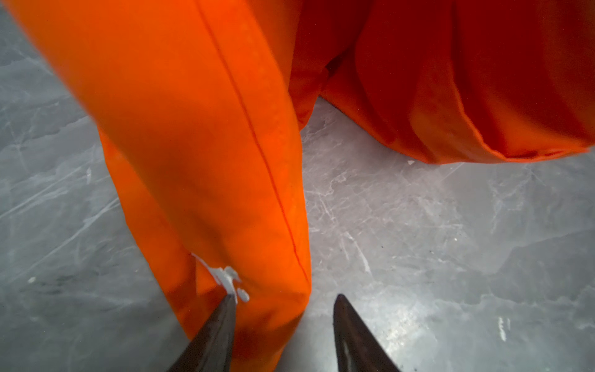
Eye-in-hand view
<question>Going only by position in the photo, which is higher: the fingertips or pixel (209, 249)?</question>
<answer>Pixel (209, 249).</answer>
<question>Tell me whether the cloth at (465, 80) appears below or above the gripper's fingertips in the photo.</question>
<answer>Above.</answer>
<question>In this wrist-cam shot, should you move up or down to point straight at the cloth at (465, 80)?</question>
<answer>Up.</answer>
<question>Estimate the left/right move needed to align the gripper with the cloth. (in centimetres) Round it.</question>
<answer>Right 8 centimetres.</answer>
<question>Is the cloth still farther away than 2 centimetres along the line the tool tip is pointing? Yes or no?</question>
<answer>Yes.</answer>
